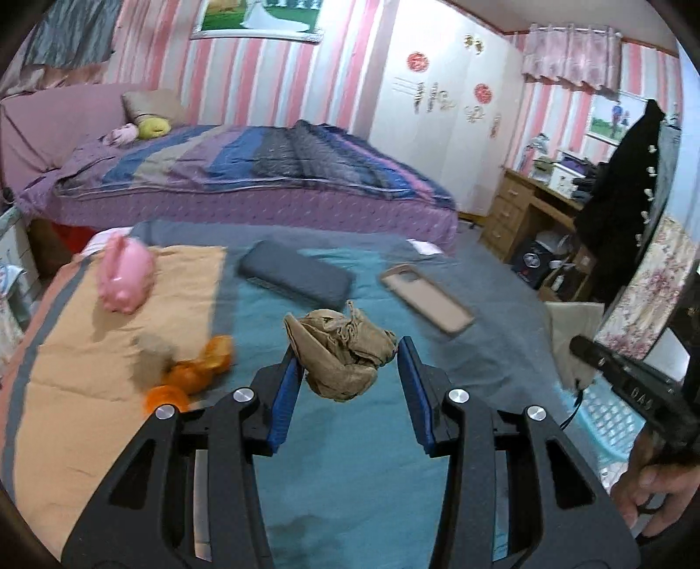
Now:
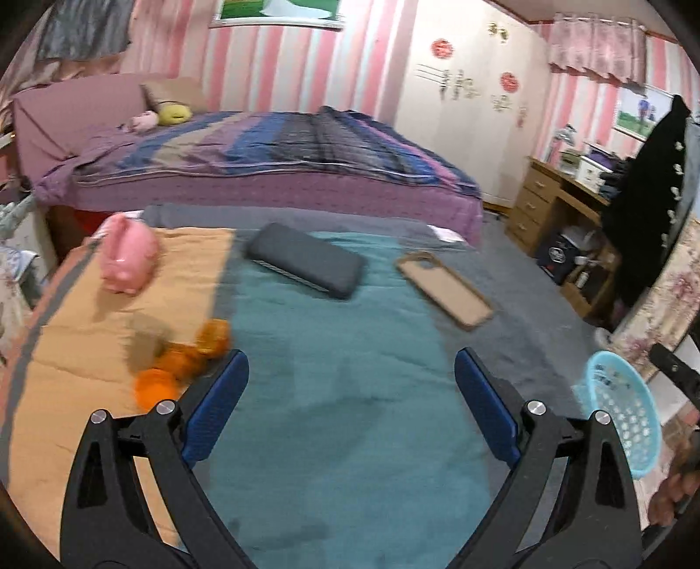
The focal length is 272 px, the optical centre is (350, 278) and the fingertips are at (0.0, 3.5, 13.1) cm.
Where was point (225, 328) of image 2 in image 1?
[230, 344]
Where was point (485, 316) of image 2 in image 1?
[466, 323]
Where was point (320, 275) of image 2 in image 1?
[312, 290]
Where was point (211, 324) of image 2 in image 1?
[217, 341]
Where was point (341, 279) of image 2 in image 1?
[332, 294]
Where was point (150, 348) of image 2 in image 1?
[157, 365]
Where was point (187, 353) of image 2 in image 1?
[194, 369]
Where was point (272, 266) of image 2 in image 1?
[265, 282]
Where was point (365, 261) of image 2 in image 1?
[352, 276]
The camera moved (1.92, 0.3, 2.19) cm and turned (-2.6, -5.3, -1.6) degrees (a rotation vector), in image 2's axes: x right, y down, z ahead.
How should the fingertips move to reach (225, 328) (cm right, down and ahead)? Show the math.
In image 1: (230, 344)
Lens distortion: small
With the camera's turn undone = (230, 344) rotated by (2.6, 5.3, 1.6) degrees = (258, 326)
Shift in x = 258 − 225 = 33 px
Pixels from centre = 258 − 350 = -92 px
Depth = (focal length × move right − pixels from centre × move ahead) / shift = (272 × 1.92 − (-92) × 2.19) / 33 = (522.24 − (-201.48)) / 33 = 723.72 / 33 = 21.9 cm
Right of the camera ≈ -11.0 cm
Down from the camera ≈ 4.4 cm
Offset = (right, down, depth) − fingertips = (-11.0, 4.4, 21.9) − (0.0, 3.5, 13.1) = (-11.0, 0.9, 8.8) cm
If I closed now, would that point be between the fingertips? no
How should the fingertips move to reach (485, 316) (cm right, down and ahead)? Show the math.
In image 1: (466, 323)
Lens distortion: too large to triangulate
Depth by eye ≈ 31.2 cm
Right of the camera ≈ 17.2 cm
Down from the camera ≈ 4.8 cm
Offset = (right, down, depth) − fingertips = (17.2, 4.8, 31.2) − (0.0, 3.5, 13.1) = (17.2, 1.3, 18.1) cm
If I closed now, would that point be between the fingertips? no
